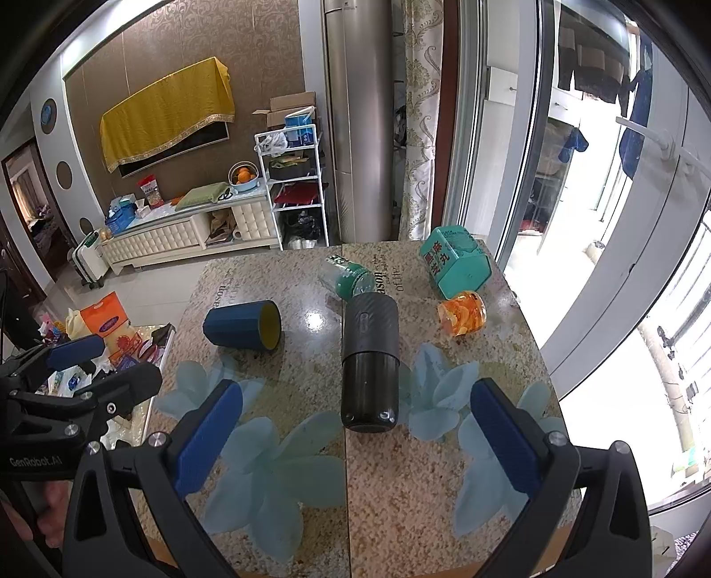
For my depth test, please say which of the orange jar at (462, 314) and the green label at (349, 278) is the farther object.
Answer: The green label
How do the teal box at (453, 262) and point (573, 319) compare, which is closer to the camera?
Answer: The teal box at (453, 262)
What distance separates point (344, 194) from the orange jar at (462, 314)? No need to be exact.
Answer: 134 cm
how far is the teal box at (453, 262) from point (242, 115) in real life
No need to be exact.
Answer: 171 cm
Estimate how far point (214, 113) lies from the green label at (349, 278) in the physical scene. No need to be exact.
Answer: 161 cm
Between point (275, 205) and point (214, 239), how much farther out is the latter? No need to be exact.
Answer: 25 cm
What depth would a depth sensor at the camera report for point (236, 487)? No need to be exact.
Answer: 26 cm
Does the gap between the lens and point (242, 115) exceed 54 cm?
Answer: Yes
